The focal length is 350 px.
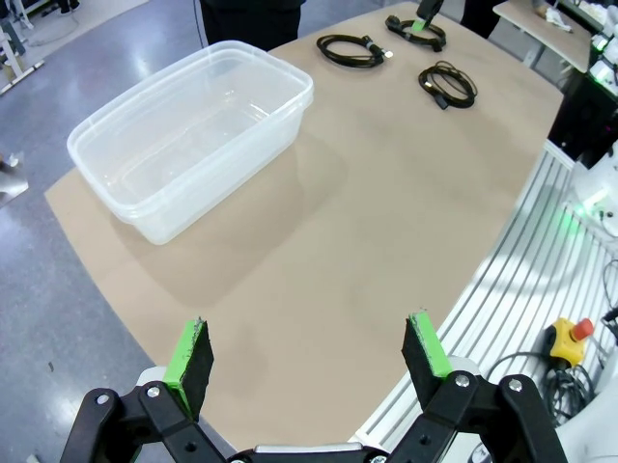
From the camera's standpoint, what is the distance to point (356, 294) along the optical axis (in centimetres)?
44.8

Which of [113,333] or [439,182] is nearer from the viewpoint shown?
[439,182]

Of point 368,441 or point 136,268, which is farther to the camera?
point 368,441

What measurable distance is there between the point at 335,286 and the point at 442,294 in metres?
0.15

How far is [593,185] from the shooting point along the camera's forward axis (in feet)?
2.36

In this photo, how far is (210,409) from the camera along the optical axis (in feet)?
1.18

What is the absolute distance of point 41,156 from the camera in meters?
1.62

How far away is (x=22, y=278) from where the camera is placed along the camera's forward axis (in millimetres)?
1264

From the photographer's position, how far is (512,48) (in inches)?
107.98

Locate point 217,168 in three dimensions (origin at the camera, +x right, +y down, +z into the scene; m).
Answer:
(-0.109, -0.084, 0.406)

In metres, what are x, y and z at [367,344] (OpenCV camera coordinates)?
(0.073, 0.133, 0.417)

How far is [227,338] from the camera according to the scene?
40.5 centimetres

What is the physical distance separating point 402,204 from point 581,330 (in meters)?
0.43

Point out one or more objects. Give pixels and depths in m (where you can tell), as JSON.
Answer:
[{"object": "cables", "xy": [352, 50]}, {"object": "tub", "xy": [223, 188], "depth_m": 0.473}]

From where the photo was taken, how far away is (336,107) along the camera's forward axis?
0.62 m

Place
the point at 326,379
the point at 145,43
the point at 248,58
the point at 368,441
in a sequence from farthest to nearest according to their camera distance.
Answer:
the point at 145,43 → the point at 248,58 → the point at 368,441 → the point at 326,379

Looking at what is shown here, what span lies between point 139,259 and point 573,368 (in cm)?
82.3

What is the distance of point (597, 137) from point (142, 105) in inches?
85.43
